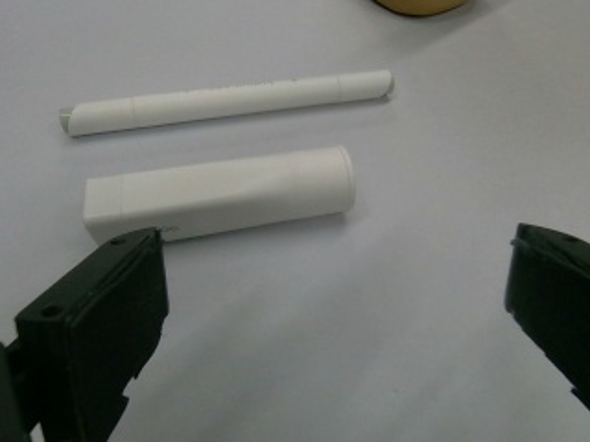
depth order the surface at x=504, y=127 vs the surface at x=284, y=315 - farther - The surface at x=504, y=127
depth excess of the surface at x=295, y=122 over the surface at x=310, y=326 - 53 mm
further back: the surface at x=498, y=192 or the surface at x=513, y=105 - The surface at x=513, y=105
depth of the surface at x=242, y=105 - 173 mm
